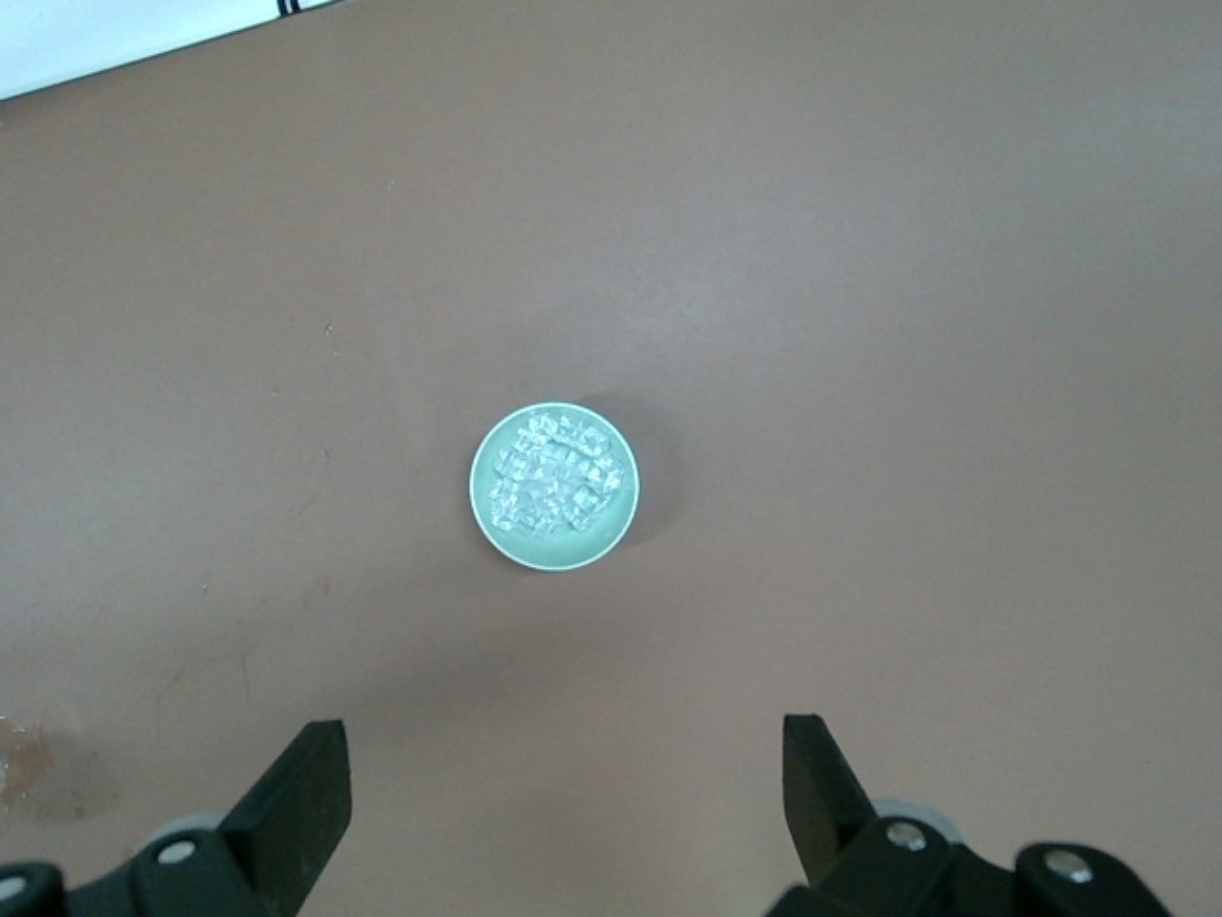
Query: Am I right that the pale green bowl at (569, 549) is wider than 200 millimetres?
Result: no
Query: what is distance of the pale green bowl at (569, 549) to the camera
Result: 61.0 centimetres
